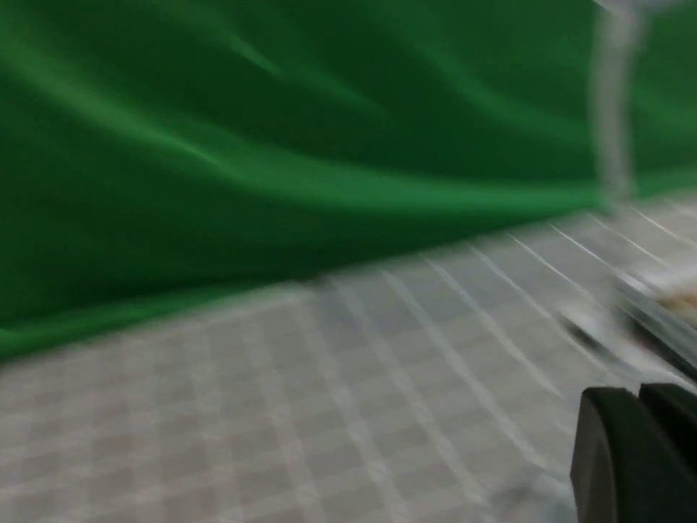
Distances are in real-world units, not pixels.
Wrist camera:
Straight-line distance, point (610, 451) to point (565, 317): 487 mm.
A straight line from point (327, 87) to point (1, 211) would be 287 mm long.
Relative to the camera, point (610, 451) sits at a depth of 94 mm.
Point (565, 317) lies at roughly 558 mm from the camera.
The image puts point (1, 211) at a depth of 558 mm.
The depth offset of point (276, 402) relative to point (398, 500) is 103 mm.
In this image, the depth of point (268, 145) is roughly 583 mm.
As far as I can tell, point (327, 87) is 569 mm from the camera.
